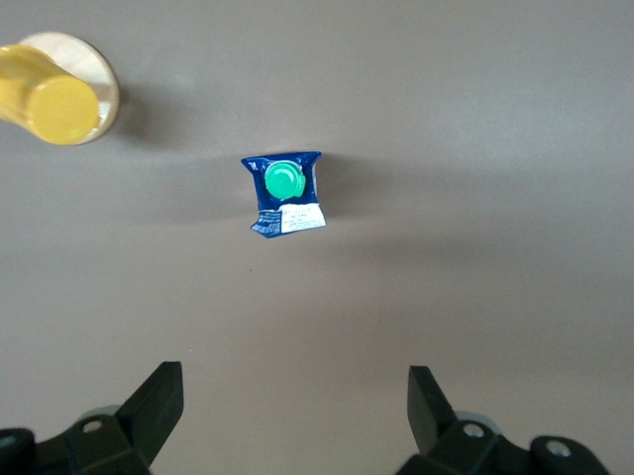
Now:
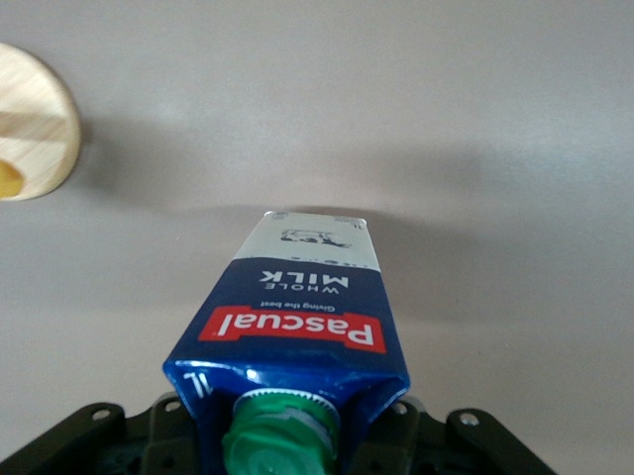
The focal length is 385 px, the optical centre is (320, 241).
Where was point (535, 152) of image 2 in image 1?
[425, 104]
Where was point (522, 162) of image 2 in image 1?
[417, 110]
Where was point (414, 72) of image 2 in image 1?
[345, 52]
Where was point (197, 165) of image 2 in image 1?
[203, 117]
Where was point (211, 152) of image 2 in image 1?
[212, 108]
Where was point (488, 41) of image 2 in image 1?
[390, 31]
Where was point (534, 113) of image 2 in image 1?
[422, 78]
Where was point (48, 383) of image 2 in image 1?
[93, 284]
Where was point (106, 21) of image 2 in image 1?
[137, 18]
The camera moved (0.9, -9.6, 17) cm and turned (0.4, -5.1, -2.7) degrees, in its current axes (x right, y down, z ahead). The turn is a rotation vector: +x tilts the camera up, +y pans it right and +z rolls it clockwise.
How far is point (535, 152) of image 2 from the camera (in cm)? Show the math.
Same point in image 1: (425, 104)
Lens distortion: small
With the camera's turn undone = (425, 104) rotated by (-0.4, 5.1, 2.7) degrees = (469, 109)
Disparity in x = 469 - 535 = -66 px
Pixels from centre = 469 - 320 = 149 px
Depth = (focal length · move right - pixels from centre · move ahead) / disparity = (385 · 0.9 - 149 · 17) / (-66) = (346.5 - 2533) / (-66) = -2186.5 / (-66) = 33.1 cm
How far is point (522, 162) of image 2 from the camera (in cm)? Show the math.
Same point in image 1: (417, 110)
Lens distortion: small
With the camera's turn undone = (417, 110) rotated by (-0.4, 5.1, 2.7) degrees = (460, 115)
Disparity in x = 460 - 522 = -62 px
Pixels from centre = 460 - 320 = 140 px
Depth = (focal length · move right - pixels from centre · move ahead) / disparity = (385 · 0.9 - 140 · 17) / (-62) = (346.5 - 2380) / (-62) = -2033.5 / (-62) = 32.8 cm
